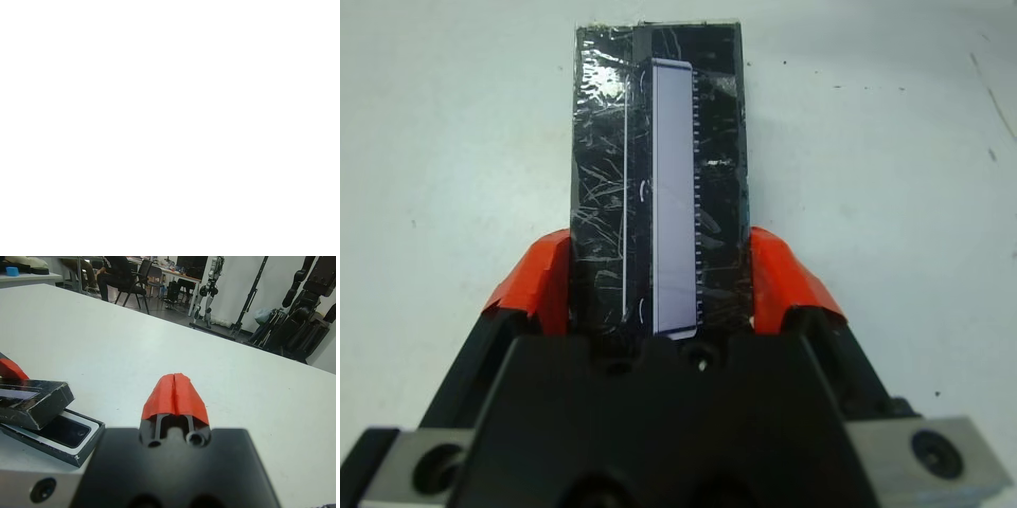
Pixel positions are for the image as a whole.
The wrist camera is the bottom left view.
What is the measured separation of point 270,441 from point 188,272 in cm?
446.9

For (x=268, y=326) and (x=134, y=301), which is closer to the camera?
(x=268, y=326)

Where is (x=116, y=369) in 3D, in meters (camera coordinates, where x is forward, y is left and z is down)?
(0.320, 0.115, -0.046)

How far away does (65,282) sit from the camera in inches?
128.73

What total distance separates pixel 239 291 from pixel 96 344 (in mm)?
3450

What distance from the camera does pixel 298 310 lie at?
1.48 metres

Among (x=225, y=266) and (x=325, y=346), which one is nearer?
(x=325, y=346)

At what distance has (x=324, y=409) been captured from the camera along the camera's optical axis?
358 millimetres

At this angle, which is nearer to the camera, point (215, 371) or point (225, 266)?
point (215, 371)

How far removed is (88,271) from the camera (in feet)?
10.70

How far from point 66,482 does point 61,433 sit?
51 mm

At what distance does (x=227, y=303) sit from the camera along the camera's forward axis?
3.12 metres

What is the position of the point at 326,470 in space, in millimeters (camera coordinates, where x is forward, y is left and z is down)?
(230, -233, 119)

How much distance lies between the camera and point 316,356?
2365 millimetres

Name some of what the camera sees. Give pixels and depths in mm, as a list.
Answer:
- box (57, 437): 168 mm

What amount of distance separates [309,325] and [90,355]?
316.9 centimetres

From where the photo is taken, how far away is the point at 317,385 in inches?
17.85

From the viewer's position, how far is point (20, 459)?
16.1cm
